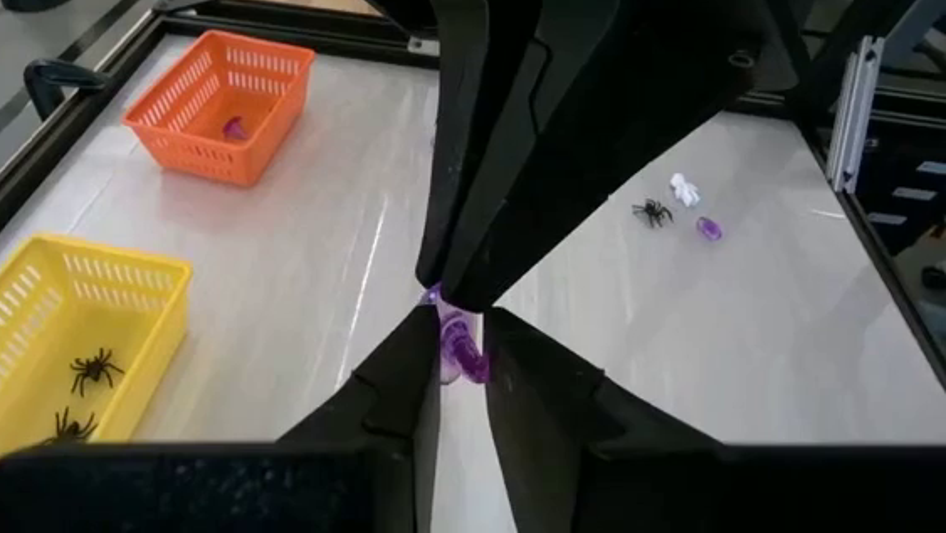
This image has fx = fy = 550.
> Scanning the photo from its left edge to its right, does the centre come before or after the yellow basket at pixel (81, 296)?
After.
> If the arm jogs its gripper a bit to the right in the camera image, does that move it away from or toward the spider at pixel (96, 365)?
Away from.
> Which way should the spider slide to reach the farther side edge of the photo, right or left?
Right.
